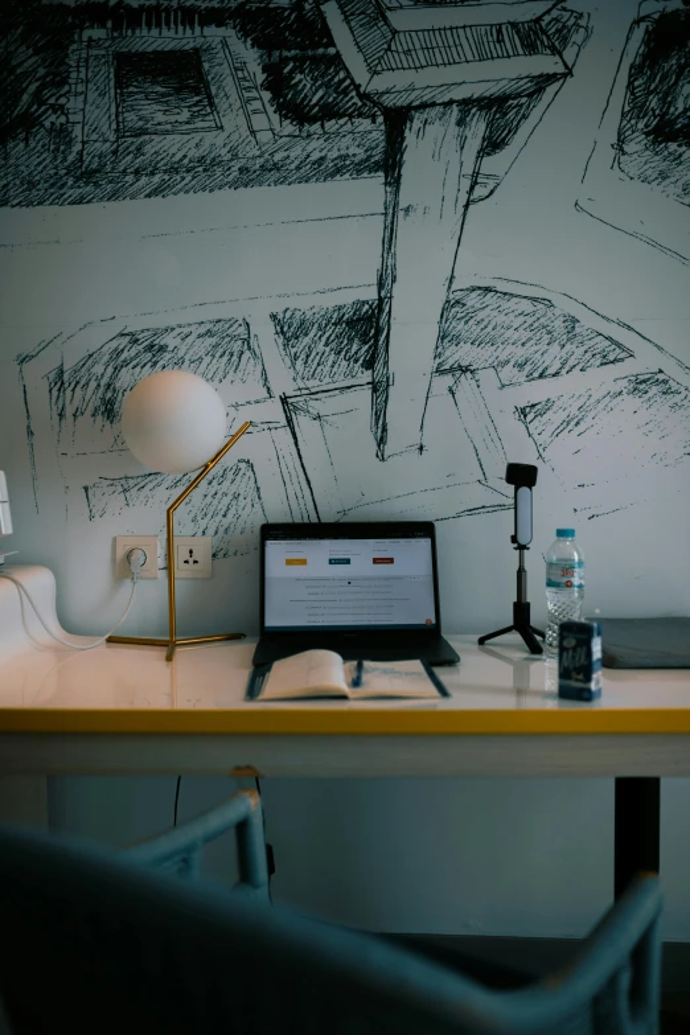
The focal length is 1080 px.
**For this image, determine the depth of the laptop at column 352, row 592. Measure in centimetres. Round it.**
That's 199 cm.

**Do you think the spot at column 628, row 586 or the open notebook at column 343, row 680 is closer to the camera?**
The open notebook at column 343, row 680 is nearer.

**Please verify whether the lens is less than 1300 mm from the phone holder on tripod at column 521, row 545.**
No

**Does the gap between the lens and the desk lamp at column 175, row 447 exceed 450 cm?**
No

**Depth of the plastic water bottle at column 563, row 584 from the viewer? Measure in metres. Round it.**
The plastic water bottle at column 563, row 584 sits about 1.93 m away.

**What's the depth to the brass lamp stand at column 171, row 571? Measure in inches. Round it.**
It's 79 in away.

